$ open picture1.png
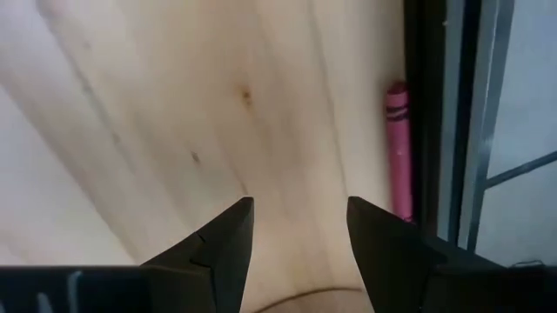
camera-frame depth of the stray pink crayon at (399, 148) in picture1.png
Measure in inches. About 4.5 inches.
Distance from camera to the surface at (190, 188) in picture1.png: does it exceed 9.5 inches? No.
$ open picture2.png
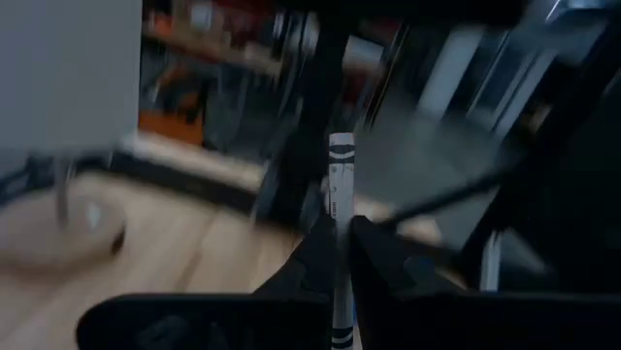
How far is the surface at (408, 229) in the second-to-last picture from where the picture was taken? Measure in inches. About 3.0 inches.
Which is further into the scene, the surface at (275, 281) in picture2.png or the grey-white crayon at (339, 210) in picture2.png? The grey-white crayon at (339, 210) in picture2.png.
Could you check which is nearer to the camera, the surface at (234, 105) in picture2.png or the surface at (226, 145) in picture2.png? The surface at (226, 145) in picture2.png.
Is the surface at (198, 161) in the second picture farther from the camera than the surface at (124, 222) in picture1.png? Yes.
